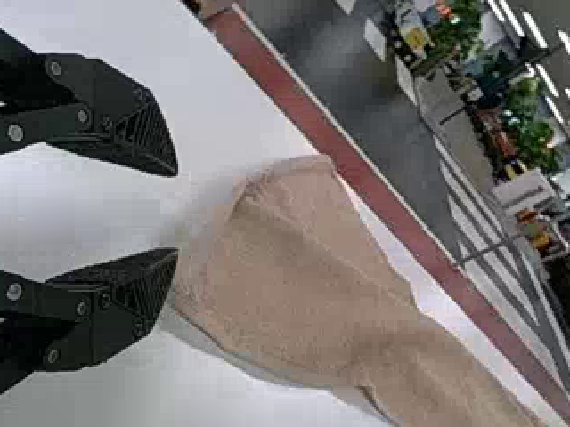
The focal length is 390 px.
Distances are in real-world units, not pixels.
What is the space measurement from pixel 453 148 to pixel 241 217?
7.33 meters

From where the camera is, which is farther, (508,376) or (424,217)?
(424,217)

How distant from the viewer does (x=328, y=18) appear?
15.838 ft

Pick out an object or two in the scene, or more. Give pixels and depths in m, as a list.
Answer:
- towel [307, 276]: 0.329 m

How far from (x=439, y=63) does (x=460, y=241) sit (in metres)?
5.12

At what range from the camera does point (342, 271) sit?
13.81 inches

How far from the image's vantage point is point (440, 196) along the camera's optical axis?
454.3 cm

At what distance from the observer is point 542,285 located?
7010mm

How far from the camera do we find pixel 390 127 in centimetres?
441.1

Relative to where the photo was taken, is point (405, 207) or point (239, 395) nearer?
point (239, 395)

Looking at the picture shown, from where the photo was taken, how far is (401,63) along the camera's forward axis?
7.75m

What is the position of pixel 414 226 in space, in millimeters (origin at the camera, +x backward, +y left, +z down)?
(-3228, -1103, 115)

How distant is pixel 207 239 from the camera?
28.9 cm

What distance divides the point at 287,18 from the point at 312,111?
1.29m

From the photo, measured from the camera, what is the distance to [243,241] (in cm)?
30.8

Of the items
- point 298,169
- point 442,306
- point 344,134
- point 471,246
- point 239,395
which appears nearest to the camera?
point 239,395

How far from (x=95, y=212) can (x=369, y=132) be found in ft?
11.85

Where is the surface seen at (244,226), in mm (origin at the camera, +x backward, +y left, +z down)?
(-315, 32, 11)
